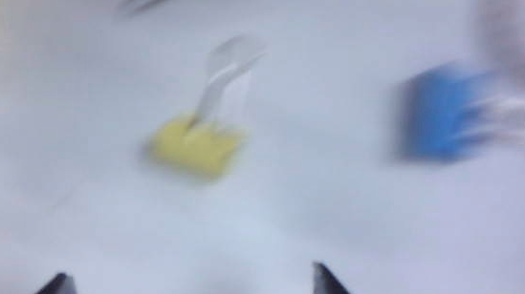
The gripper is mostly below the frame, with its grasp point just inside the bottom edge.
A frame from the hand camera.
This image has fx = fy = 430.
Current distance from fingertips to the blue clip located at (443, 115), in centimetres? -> Approximately 8.4 cm.
